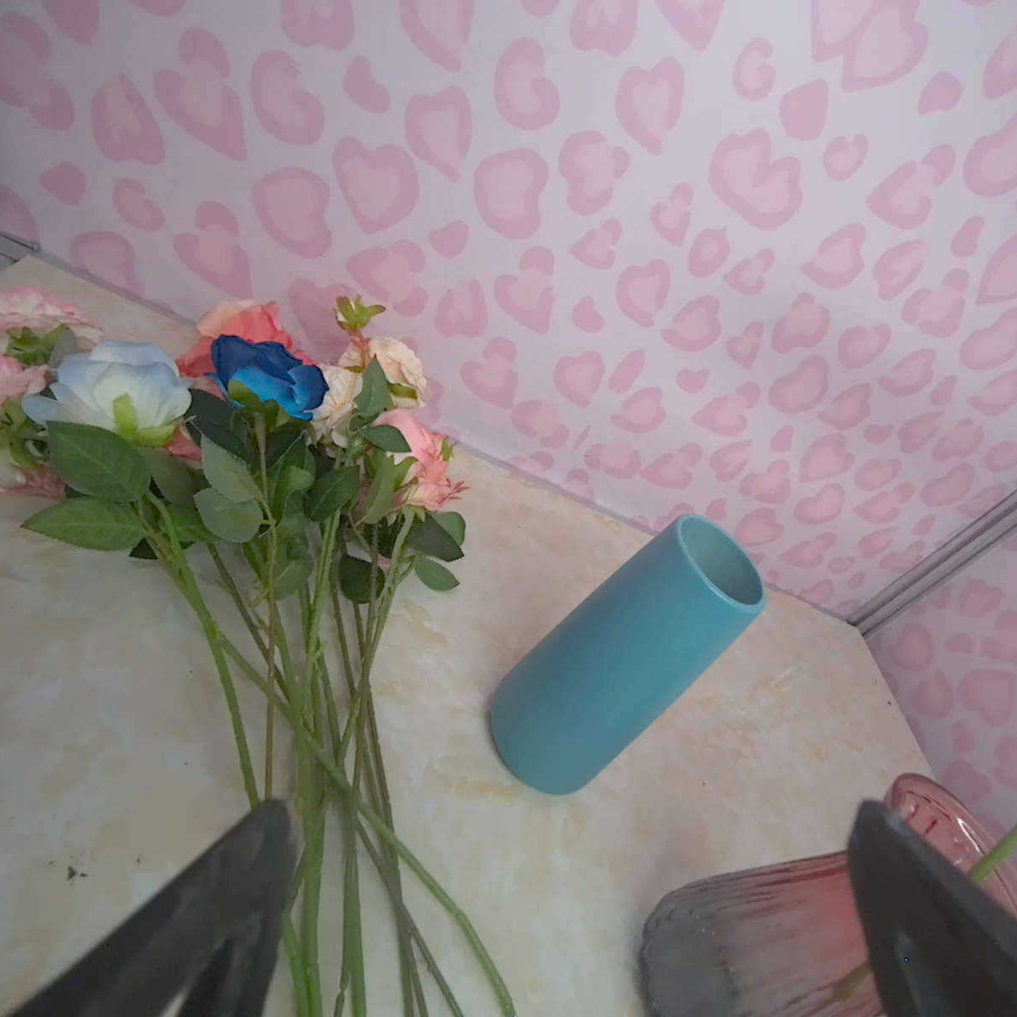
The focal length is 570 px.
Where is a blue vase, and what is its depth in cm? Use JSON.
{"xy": [668, 612], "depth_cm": 32.7}
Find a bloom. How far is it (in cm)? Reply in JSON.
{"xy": [120, 390], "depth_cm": 35.2}
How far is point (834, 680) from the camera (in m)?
0.773
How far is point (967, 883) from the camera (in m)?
0.072
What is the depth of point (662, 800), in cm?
48.4
